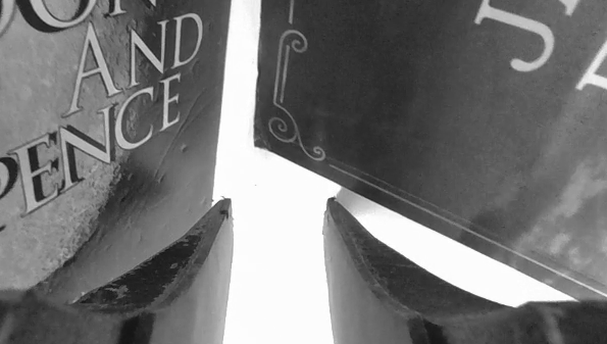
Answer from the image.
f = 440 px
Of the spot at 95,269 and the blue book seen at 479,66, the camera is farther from the spot at 95,269.
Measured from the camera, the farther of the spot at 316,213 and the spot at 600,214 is the spot at 316,213.
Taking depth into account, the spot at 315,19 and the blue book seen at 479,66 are 1.3 in apart.
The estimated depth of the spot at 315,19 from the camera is 3.6 in.
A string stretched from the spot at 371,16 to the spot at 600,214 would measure 2.2 in.
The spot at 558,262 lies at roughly 3.8 in from the camera.
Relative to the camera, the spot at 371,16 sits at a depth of 3.3 in.
